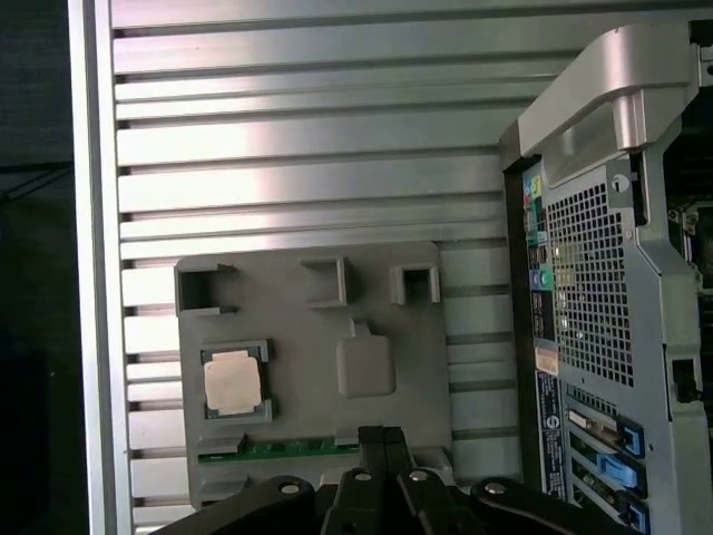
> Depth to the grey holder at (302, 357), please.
36.3 cm
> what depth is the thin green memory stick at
34.3 cm
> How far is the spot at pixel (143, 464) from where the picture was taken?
36.6 cm
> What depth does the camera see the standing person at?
Not visible
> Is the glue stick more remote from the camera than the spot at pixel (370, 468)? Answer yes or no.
No glue stick in this image
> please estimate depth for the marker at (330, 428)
No marker visible
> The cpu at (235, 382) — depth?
34.7 cm
